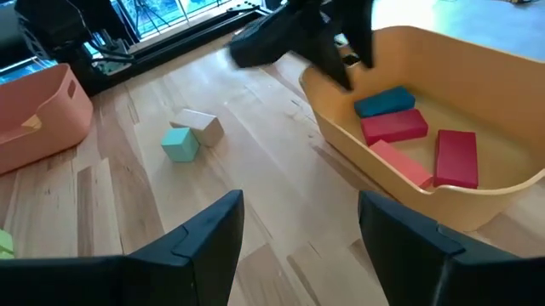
(1) From the middle of the image, which direction, left or right, should a sideways sweep go so that it reaches the border having never met the red block located at (456, 168)?
Solution: Left.
(2) From the viewpoint of someone looking out from the camera, is the blue block located at (394, 100) on their left or right?
Solution: Right.
(3) If you're looking at the teal cube located at (179, 144) in the image and want to look at the blue block located at (394, 100) next, which way do you shift your gaze, left or right?
Solution: Right.
(4) Suppose the pale block located at (203, 123) slid a tiny bit left within the picture. Would its on-screen distance from the red block located at (456, 168) grow?
Solution: Yes.
